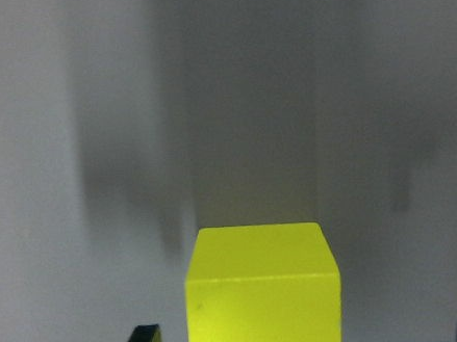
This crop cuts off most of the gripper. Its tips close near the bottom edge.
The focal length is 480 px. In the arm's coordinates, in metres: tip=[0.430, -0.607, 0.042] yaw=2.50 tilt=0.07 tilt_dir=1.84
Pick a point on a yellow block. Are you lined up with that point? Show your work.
Yellow block: pixel (261, 286)
Going straight down, the gripper lands at: (305, 333)
Offset right in the picture ≈ -0.014 m
Offset up in the picture ≈ 0.019 m
Picture right, in the arm's axes = (cos(yaw), sin(yaw)) = (cos(2.50), sin(2.50)) = (-0.801, 0.598)
Picture up, in the arm's axes = (-sin(yaw), cos(yaw)) = (-0.598, -0.801)
Move = offset right · picture right + offset up · picture up = -0.014 · (-0.801, 0.598) + 0.019 · (-0.598, -0.801) = (0.000, -0.024) m
New position = tip + move = (0.430, -0.607) + (0.000, -0.024) = (0.430, -0.631) m
Length of the move = √(0.000² + (-0.024)²) = 0.024 m
Lined up (within 0.02 m)? 0.024 ≥ 0.02, so no
